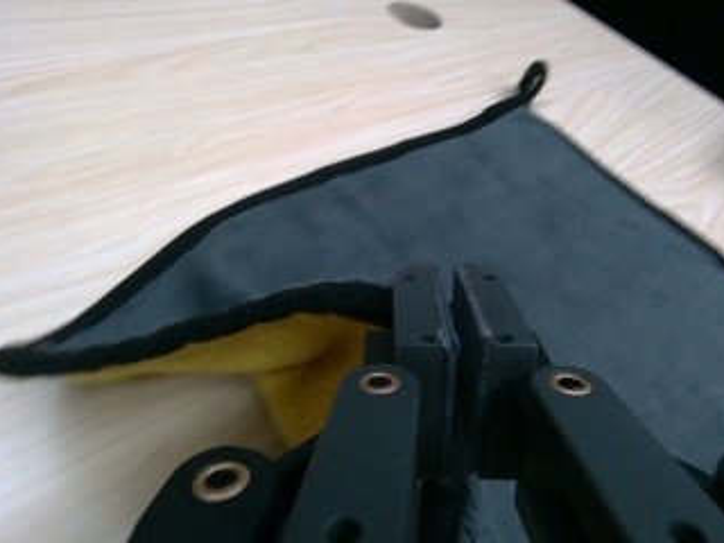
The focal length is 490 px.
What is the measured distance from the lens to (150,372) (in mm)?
175

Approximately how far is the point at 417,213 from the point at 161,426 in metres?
0.16

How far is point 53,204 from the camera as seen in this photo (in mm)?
218

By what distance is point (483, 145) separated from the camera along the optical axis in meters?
0.32

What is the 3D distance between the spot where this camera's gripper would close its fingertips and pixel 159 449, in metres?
0.11

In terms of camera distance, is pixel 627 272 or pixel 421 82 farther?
pixel 421 82

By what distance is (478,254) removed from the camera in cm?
25.2

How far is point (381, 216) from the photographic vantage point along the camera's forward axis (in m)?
0.26

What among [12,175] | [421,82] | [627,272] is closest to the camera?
[12,175]

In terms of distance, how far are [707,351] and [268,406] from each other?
226mm

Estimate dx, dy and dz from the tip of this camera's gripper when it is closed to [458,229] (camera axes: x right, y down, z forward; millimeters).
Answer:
(33, -30, 149)

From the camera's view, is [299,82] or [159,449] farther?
[299,82]

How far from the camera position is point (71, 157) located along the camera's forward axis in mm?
238

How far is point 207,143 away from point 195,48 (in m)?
0.10

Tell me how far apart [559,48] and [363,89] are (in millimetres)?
250

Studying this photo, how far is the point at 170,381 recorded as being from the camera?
7.08 inches

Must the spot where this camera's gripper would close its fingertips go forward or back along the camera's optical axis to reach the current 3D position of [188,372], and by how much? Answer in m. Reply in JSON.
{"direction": "forward", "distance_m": 0.070}

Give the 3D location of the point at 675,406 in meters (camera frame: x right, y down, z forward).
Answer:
(0.146, 0.063, 0.216)

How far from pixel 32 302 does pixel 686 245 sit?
351 millimetres

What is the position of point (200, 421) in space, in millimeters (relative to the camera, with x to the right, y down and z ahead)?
(-55, 52, 173)

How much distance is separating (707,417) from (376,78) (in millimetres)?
286

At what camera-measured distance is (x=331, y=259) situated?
231 millimetres

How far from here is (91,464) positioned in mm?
158

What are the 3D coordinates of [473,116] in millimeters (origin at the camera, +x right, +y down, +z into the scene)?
(80, -111, 345)

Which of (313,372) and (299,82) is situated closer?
(313,372)

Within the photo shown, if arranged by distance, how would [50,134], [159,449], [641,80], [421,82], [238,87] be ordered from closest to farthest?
[159,449], [50,134], [238,87], [421,82], [641,80]

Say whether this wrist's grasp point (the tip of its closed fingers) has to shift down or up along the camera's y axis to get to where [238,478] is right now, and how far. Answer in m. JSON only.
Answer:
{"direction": "down", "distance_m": 0.017}
